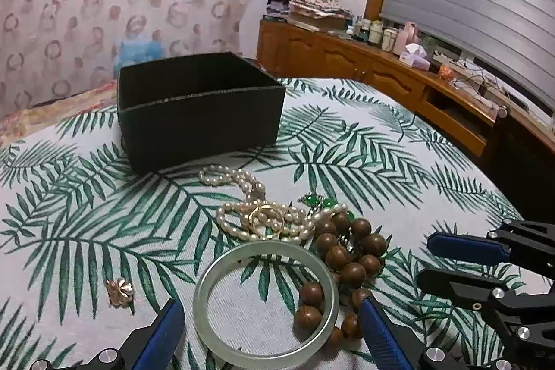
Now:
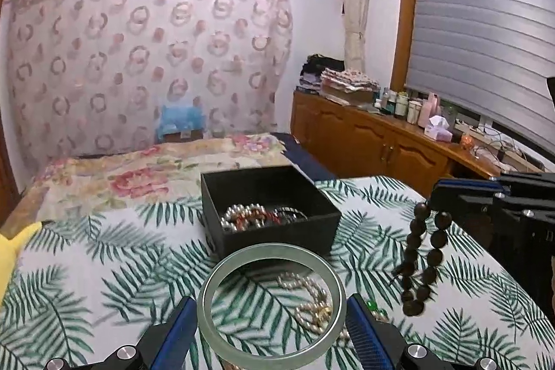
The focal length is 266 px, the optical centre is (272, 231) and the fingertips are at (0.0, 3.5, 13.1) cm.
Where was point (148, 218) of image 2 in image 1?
[65, 132]
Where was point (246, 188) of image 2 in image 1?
[173, 80]
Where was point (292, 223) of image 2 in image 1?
[217, 95]
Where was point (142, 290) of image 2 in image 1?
[39, 207]
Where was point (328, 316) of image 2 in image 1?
[265, 219]
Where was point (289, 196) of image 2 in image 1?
[228, 87]
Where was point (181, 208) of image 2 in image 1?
[102, 115]
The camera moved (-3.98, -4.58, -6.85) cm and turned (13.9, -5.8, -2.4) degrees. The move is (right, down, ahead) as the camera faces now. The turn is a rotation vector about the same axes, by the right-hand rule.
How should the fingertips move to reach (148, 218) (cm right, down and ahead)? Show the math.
In image 1: (65, 132)
Lens distortion: too large to triangulate
Depth by eye: about 33.0 cm
Right of the camera: about -16.7 cm
Down from the camera: about -1.7 cm
Offset = (right, down, depth) - fingertips = (-16.7, -1.7, 33.0) - (0.0, 3.5, 13.1) = (-16.7, -5.2, 19.9) cm
Is that point where the fingertips would close? no
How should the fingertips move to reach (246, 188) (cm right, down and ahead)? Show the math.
In image 1: (173, 80)
Lens distortion: too large to triangulate
Depth by eye: about 35.2 cm
Right of the camera = (x - centre x) * depth / focal length = (246 - 272) * 35.2 / 266 = -3.4 cm
Down from the camera = (y - centre y) * depth / focal length = (188 - 231) * 35.2 / 266 = -5.7 cm
Offset = (right, down, depth) - fingertips = (-3.4, -5.7, 35.2) - (0.0, 3.5, 13.1) = (-3.4, -9.2, 22.1) cm
Is that point where the fingertips would close? no
